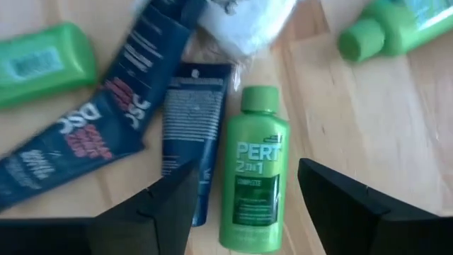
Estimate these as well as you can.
> How far off is the green bottle from the hand's fingertips?
2 centimetres
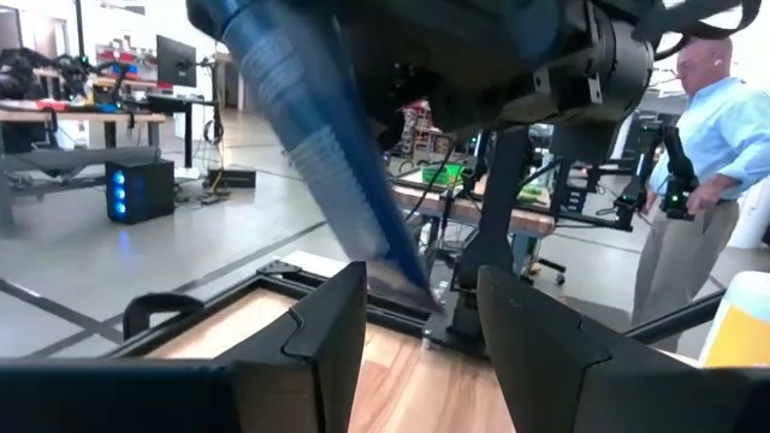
> How far off is the blurred blue tube at [320, 143] from the hand's fingertips?
5 centimetres
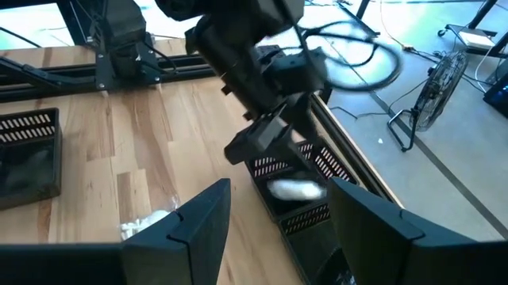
> How far off is the tray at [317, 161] from the hand's fingertips?
38 centimetres
